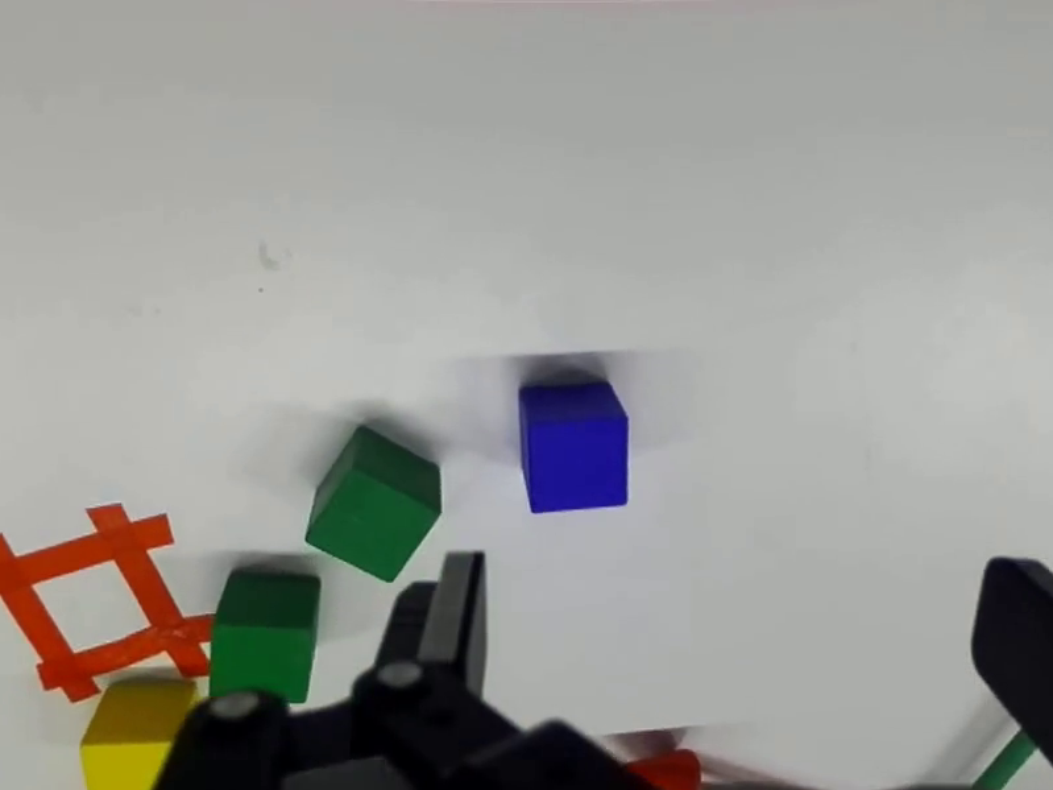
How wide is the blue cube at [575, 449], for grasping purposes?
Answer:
5.2cm
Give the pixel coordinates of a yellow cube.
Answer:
[141, 745]
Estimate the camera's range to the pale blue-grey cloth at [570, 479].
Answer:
I can't spot any pale blue-grey cloth.
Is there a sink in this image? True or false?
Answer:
false
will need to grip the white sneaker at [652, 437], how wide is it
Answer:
I don't see a white sneaker.
